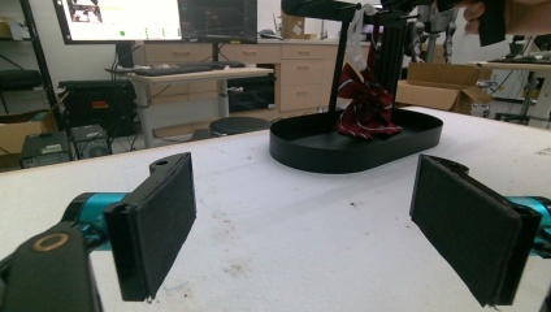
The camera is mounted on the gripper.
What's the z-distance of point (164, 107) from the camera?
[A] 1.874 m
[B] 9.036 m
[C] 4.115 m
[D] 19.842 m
[A] 1.874 m
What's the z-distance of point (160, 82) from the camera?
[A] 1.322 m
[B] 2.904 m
[A] 1.322 m
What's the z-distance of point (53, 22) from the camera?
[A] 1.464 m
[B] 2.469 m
[B] 2.469 m
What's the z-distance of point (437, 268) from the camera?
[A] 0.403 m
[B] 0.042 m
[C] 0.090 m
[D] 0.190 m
[D] 0.190 m
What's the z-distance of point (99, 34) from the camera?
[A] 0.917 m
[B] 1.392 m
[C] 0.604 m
[B] 1.392 m
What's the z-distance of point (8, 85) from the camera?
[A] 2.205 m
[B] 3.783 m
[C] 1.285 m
[A] 2.205 m
